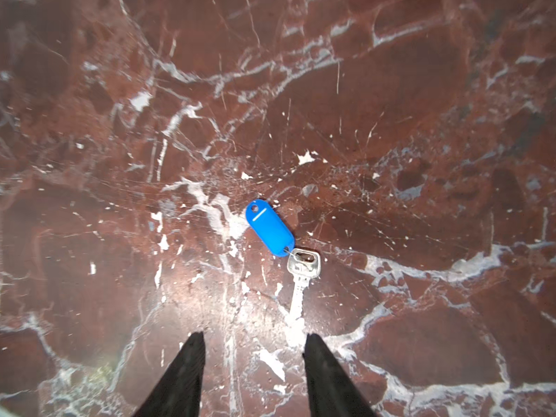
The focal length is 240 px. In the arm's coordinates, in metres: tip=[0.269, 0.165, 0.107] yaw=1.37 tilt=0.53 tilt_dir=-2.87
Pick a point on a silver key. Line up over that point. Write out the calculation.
Silver key: pixel (303, 258)
Going straight down, the gripper lands at: (280, 275)
Offset right in the picture ≈ 0.018 m
Offset up in the picture ≈ 0.014 m
Picture right, in the arm's axes = (cos(yaw), sin(yaw)) = (cos(1.37), sin(1.37)) = (0.199, 0.980)
Picture up, in the arm's axes = (-sin(yaw), cos(yaw)) = (-0.980, 0.199)
Move = offset right × picture right + offset up × picture up = 0.018 × (0.199, 0.980) + 0.014 × (-0.980, 0.199) = (-0.010, 0.020) m
Target = tip + move = (0.269, 0.165) + (-0.010, 0.020) = (0.259, 0.185) m
Length of the move = √((-0.010)² + 0.020²) = 0.022 m
Lined up before moving (within 0.02 m)? 0.022 ≥ 0.02, so no
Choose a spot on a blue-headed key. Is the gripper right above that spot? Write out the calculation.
Blue-headed key: pixel (263, 219)
Going straight down, the gripper lands at: (280, 275)
Offset right in the picture ≈ -0.013 m
Offset up in the picture ≈ 0.042 m
Picture right, in the arm's axes = (cos(yaw), sin(yaw)) = (cos(1.37), sin(1.37)) = (0.199, 0.980)
Picture up, in the arm's axes = (-sin(yaw), cos(yaw)) = (-0.980, 0.199)
Move = offset right × picture right + offset up × picture up = -0.013 × (0.199, 0.980) + 0.042 × (-0.980, 0.199) = (-0.044, -0.004) m
Target = tip + move = (0.269, 0.165) + (-0.044, -0.004) = (0.225, 0.161) m
Length of the move = √((-0.044)² + (-0.004)²) = 0.044 m
Lined up (within 0.02 m)? 0.044 ≥ 0.02, so no
